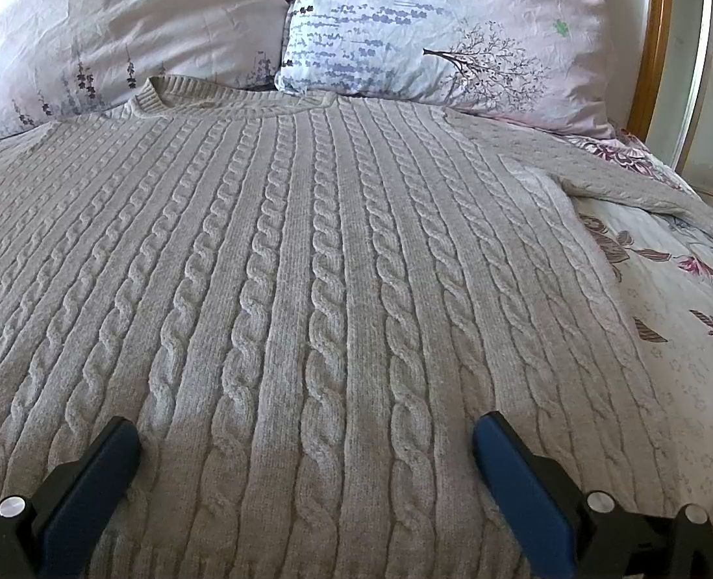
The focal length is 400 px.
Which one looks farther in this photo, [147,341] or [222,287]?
[222,287]

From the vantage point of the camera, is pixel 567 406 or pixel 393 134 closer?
pixel 567 406

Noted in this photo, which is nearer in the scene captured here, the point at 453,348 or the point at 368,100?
the point at 453,348

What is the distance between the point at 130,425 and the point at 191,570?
0.043m

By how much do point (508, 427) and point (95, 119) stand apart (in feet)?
1.496

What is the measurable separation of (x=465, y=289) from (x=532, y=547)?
10.7 centimetres

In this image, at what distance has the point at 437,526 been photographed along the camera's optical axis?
0.087 meters

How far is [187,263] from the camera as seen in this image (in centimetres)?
15.8

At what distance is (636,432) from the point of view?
0.110 metres

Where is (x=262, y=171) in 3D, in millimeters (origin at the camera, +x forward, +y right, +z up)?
(235, -57, 74)

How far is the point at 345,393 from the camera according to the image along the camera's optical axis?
11.6 cm

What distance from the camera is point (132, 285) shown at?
0.145 m

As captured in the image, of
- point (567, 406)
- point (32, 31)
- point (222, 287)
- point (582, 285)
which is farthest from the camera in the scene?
point (32, 31)

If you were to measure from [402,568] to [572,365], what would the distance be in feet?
0.310

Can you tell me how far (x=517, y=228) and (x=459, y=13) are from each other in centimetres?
29.4

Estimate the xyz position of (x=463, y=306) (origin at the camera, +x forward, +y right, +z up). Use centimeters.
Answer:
(15.2, 4.2, -0.6)

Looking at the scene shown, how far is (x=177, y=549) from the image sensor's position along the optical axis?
76 millimetres

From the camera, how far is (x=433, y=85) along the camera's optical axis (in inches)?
14.96

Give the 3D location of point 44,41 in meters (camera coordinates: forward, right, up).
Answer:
(0.275, -0.330, 0.285)

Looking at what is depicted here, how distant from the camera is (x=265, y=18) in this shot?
36.7 cm

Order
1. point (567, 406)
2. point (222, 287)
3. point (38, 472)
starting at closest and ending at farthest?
point (38, 472) → point (567, 406) → point (222, 287)

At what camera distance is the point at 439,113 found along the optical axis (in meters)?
0.349

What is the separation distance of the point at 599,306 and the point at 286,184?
0.177m
